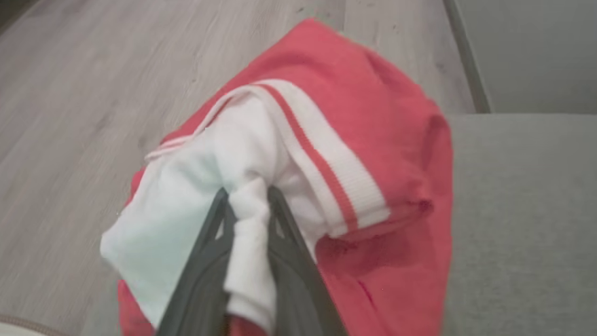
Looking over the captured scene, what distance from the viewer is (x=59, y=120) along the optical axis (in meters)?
0.91

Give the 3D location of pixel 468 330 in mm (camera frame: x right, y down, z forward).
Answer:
(91, 88, 188)

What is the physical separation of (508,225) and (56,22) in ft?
5.67

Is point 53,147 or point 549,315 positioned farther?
point 53,147

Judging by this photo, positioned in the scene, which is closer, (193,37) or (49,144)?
(49,144)

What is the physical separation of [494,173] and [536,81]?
33.2 centimetres

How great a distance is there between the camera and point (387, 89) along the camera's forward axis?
137mm

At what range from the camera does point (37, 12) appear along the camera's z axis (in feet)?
4.53

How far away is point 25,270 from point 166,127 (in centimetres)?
46.2

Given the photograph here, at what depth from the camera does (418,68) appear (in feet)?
2.93

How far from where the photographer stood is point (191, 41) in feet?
3.58

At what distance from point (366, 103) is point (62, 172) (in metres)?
0.92

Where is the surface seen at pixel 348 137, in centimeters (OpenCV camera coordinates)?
(1.6, -1.0, 11.3)

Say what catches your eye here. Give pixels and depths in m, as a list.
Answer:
- garment [377, 135]: 0.116 m
- wood floor [86, 46]: 1.149 m

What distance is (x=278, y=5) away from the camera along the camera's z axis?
1162 mm

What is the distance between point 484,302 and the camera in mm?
198

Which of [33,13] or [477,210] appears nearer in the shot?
[477,210]

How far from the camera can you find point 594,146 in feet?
0.87
